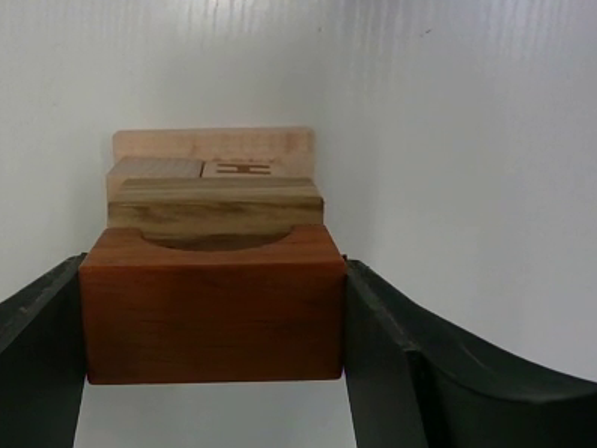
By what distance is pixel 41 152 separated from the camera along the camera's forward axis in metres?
0.221

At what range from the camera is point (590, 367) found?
10.74 inches

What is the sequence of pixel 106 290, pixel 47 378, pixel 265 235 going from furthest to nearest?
pixel 265 235 > pixel 106 290 > pixel 47 378

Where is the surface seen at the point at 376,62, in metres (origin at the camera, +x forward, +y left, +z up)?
(0.225, -0.029, 0.062)

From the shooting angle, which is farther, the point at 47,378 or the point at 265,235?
the point at 265,235

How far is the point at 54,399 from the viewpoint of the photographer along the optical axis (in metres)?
0.111

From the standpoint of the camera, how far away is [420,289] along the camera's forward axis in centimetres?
25.4

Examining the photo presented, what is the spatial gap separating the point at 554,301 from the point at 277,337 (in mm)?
170

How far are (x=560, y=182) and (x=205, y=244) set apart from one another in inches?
6.25

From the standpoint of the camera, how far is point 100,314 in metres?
0.129

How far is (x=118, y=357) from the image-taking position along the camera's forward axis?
0.131 m

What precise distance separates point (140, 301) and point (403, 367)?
0.063 m

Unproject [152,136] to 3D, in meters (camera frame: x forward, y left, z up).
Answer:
(0.217, 0.055, 0.033)

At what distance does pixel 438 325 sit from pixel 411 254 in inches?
5.88

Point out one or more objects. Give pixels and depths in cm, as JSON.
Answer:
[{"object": "reddish arch block", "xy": [214, 343], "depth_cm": 13.3}, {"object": "pale blocks", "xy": [211, 172], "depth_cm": 19.6}]

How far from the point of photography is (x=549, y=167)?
24.4 centimetres

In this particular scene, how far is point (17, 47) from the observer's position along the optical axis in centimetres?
20.9

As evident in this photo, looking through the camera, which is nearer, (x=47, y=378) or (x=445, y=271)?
(x=47, y=378)
